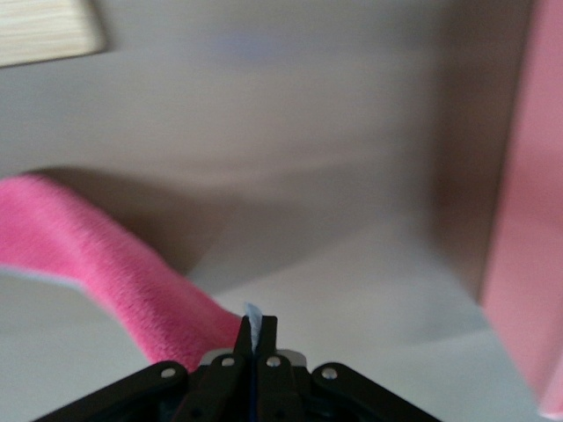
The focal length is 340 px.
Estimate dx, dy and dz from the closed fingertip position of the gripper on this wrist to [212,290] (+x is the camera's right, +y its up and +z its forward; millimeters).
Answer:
(-50, -7, 126)

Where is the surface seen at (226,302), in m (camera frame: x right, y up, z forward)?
(-0.050, -0.080, 0.299)

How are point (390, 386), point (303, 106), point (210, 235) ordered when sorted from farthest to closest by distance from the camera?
point (390, 386)
point (210, 235)
point (303, 106)

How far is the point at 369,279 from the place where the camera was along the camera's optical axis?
305 mm

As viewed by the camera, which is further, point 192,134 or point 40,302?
point 40,302

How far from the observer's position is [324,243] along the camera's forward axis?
275 mm

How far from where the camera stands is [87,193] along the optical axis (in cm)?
22.7

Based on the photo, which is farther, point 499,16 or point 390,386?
point 390,386

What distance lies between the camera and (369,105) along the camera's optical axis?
8.57 inches

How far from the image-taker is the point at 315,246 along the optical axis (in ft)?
0.91

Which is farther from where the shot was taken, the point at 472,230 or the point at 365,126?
the point at 472,230

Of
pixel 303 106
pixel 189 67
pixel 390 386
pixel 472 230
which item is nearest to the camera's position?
pixel 189 67

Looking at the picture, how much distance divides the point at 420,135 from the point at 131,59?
7.35 inches

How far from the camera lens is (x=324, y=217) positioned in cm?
26.2

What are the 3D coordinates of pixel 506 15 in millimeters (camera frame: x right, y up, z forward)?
(130, 115, 197)

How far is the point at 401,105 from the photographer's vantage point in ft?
0.72

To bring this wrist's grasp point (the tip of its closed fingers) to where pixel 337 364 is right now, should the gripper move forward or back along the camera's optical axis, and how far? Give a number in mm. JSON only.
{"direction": "back", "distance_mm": 51}

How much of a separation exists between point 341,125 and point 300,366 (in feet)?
0.50

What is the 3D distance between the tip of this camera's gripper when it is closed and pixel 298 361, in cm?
4.0

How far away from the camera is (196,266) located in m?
0.27

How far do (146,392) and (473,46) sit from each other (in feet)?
0.80

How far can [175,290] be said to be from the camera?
0.18 meters

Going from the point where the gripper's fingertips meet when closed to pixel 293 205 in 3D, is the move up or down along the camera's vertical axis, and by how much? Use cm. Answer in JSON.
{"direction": "up", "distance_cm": 6.5}

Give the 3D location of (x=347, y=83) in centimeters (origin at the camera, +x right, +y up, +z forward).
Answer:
(3.9, 7.9, 20.8)

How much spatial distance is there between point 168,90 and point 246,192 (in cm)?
8.3

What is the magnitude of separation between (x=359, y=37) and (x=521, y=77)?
0.364ft

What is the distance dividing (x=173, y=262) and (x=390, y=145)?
0.606 ft
